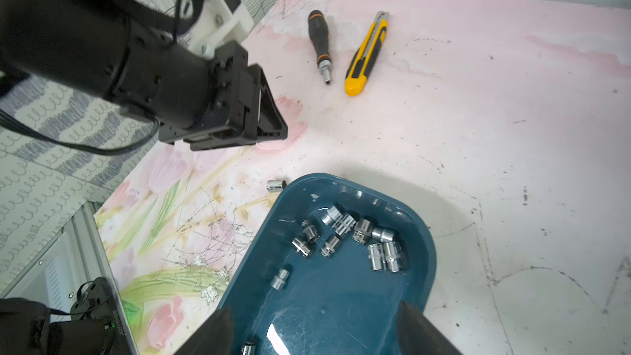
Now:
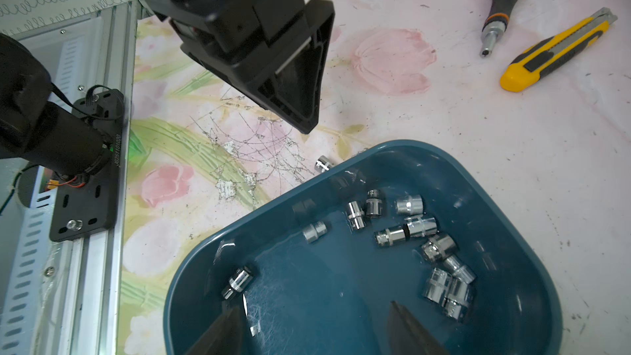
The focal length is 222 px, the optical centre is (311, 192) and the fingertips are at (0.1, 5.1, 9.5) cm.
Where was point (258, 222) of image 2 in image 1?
[234, 298]
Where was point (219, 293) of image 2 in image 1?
out of view
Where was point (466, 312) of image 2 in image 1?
[403, 261]
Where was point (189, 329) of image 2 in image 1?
out of view
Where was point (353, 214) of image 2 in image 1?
[298, 247]
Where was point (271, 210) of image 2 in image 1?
[237, 282]
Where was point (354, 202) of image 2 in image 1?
[295, 239]
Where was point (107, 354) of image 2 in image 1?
out of view
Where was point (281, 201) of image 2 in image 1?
[239, 271]
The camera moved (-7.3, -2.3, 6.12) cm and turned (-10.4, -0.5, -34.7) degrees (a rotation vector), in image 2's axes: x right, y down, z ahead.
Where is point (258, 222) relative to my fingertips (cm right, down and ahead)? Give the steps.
In image 1: (234, 298)
Lens distortion: small, but non-square pixels can throw off triangulation
Depth by eye ≈ 18.4 cm
Right of the camera ≈ -4.4 cm
Down from the camera ≈ 2.3 cm
From the fingertips = (right, down, depth) − fingertips = (-4.4, 2.3, 18.4) − (0.1, 5.1, 9.5) = (-4.5, -2.8, 8.9) cm
Would closing now pinch that exact spot? no
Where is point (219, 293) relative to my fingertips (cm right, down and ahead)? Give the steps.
In image 1: out of view, so can't triangulate
Depth by eye ≈ 21.2 cm
Right of the camera ≈ -8.7 cm
Down from the camera ≈ 9.0 cm
From the fingertips = (right, down, depth) − fingertips = (-8.7, 9.0, 21.2) − (0.1, 5.1, 9.5) = (-8.8, 3.9, 11.7) cm
Would closing now pinch that exact spot? no
